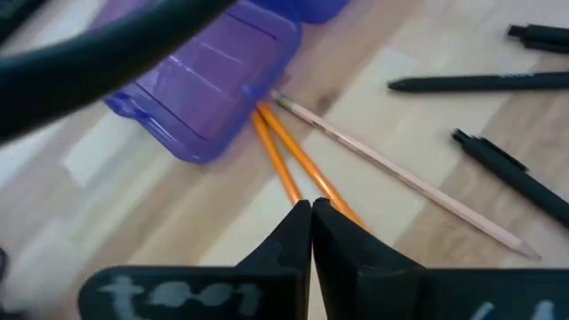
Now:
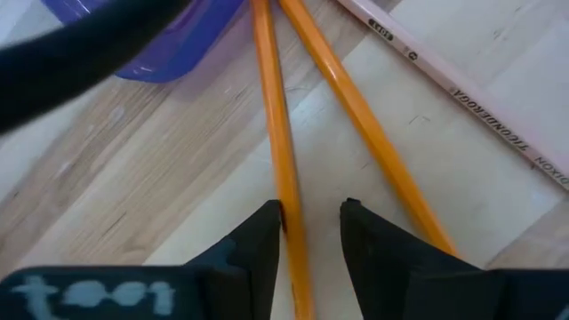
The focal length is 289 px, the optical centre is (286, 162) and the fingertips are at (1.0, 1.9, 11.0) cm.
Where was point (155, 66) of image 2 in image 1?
[202, 154]
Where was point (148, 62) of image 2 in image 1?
[196, 152]
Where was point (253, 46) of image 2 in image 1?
[256, 143]
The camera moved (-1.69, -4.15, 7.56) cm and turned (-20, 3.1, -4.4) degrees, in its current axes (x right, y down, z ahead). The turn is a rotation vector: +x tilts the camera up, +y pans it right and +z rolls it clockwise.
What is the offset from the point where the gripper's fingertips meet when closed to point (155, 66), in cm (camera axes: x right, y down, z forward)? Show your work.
Same point in image 1: (202, 154)
Lens distortion: small
Without the rotation = (202, 154) rotated by (20, -3.1, 4.4) degrees = (182, 39)
Parallax in x = 182 − 155 = 27 px
Pixels from centre = 182 − 286 = -104 px
Depth = (focal length × move right − pixels from centre × move ahead) ÷ parallax = (289 × (-1.69) − (-104) × 7.56) ÷ 27 = (-488.41 − (-786.24)) ÷ 27 = 297.83 ÷ 27 = 11.0 cm
Right of the camera = (x − centre x) × depth ÷ focal length = (155 − 286) × 11.0 ÷ 289 = -5.0 cm
Down from the camera = (y − centre y) × depth ÷ focal length = (66 − 162) × 11.0 ÷ 289 = -3.7 cm
Offset = (right, down, depth) − fingertips = (-5.0, -3.7, 11.0) − (1.0, 1.9, 11.0) = (-6.0, -5.6, 0.0) cm
Is that point where the fingertips would close? no
